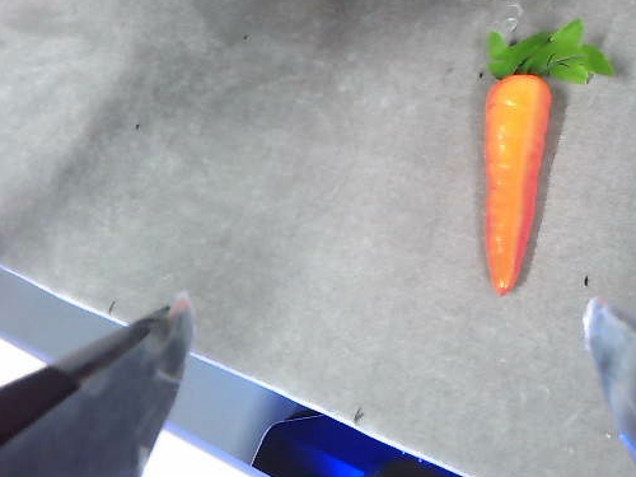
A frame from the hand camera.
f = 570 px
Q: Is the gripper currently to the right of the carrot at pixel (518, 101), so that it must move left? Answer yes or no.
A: no
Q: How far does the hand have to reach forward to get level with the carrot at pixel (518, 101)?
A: 24.5 cm
